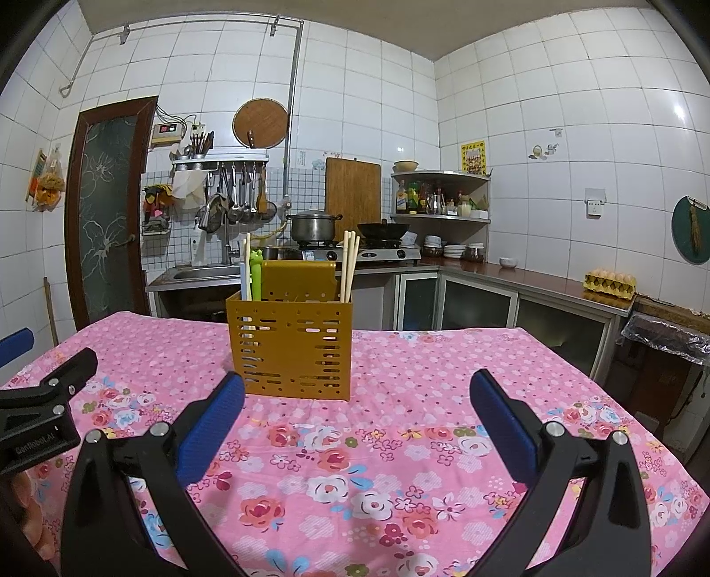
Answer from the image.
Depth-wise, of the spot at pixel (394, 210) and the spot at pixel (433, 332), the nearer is the spot at pixel (433, 332).
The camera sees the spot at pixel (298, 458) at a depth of 0.227m.
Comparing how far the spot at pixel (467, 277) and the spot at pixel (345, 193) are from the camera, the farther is the spot at pixel (345, 193).
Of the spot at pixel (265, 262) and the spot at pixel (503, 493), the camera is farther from the spot at pixel (265, 262).
